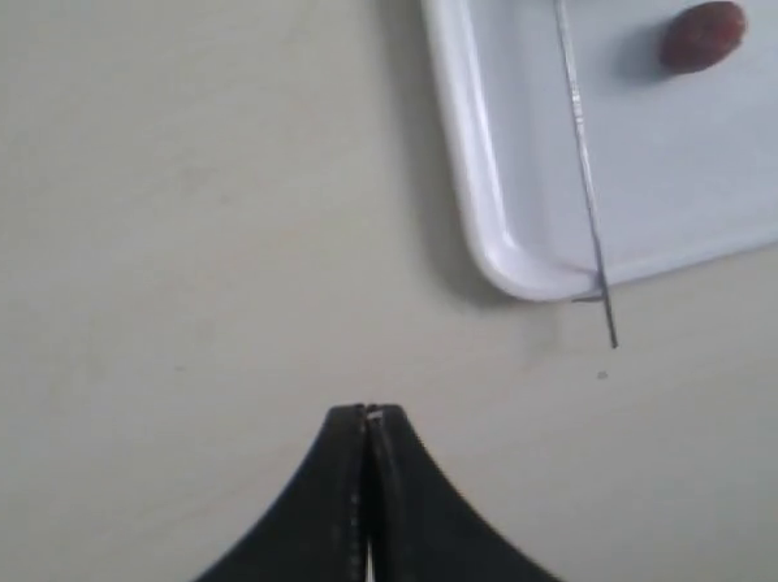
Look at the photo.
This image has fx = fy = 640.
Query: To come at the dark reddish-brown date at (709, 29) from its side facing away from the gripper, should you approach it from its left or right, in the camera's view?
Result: right
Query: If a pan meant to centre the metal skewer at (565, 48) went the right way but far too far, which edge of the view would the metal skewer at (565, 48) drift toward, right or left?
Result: left
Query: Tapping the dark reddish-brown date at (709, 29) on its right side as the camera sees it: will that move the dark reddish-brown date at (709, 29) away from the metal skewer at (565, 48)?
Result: no
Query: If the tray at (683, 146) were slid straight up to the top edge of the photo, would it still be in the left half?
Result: no
